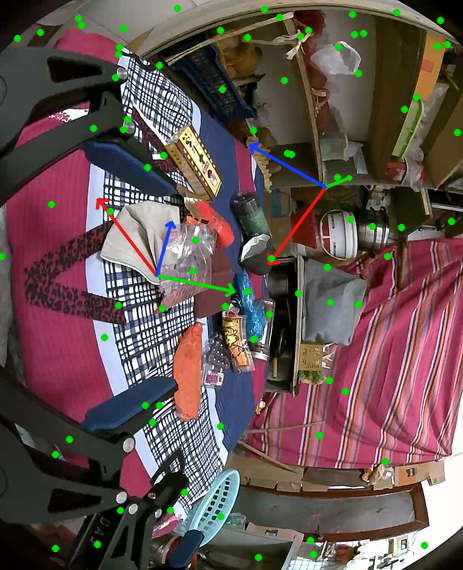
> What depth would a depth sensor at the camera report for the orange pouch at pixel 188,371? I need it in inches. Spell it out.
Eleven inches.
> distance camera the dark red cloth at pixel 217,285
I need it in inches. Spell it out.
Fourteen inches.
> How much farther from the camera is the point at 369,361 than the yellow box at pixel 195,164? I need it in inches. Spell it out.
Thirty-nine inches.
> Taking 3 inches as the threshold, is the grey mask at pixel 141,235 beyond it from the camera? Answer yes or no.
Yes.
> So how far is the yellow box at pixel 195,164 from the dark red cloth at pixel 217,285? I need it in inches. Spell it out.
Seven inches.
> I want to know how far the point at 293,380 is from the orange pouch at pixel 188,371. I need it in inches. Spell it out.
Thirty-eight inches.
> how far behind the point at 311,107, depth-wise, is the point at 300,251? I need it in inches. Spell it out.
Thirty-three inches.
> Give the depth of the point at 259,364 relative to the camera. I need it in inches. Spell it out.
Twenty-two inches.
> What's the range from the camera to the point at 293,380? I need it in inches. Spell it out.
Forty-three inches.
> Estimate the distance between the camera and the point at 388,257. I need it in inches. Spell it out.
Forty-nine inches.
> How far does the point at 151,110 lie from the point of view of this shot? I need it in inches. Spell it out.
Eight inches.
